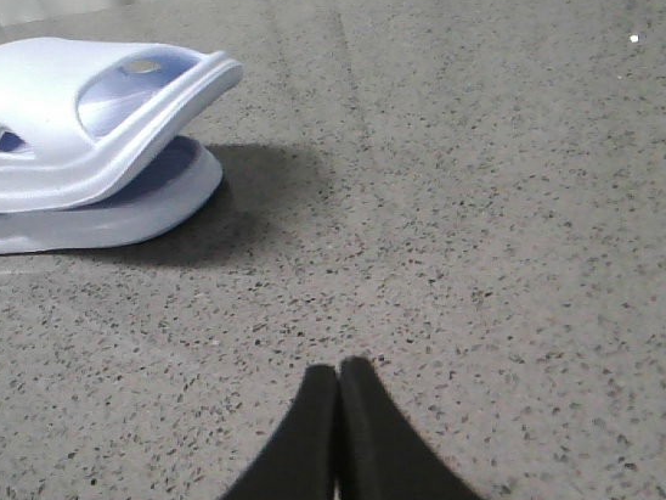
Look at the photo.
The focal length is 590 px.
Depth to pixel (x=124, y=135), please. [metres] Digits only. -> 0.227
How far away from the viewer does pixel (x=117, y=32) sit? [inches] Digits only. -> 23.5
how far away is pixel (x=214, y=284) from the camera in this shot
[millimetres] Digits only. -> 267
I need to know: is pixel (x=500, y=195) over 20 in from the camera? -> no
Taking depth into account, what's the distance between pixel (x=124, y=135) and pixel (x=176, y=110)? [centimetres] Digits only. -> 2.2
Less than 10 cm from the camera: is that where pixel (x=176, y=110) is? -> no
